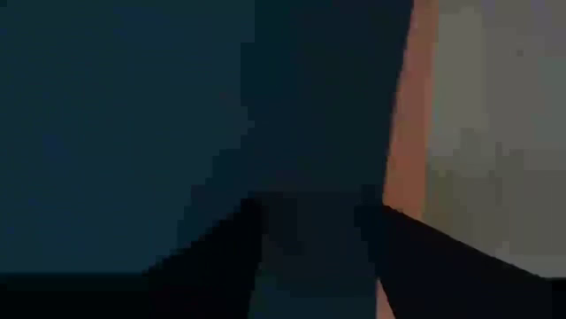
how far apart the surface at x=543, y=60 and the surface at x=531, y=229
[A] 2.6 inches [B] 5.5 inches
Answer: A
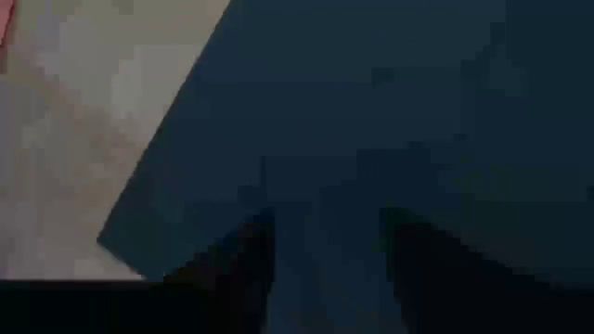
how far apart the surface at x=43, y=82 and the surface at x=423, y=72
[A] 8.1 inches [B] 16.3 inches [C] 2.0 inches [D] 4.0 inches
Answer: A
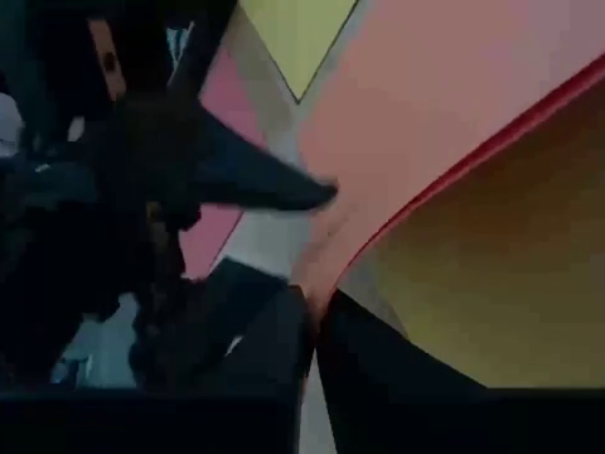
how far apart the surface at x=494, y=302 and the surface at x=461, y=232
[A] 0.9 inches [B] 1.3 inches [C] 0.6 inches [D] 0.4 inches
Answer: B
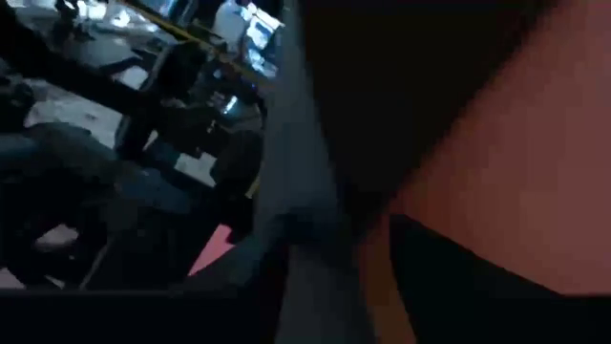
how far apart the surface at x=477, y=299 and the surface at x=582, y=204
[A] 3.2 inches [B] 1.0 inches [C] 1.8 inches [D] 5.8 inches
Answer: A
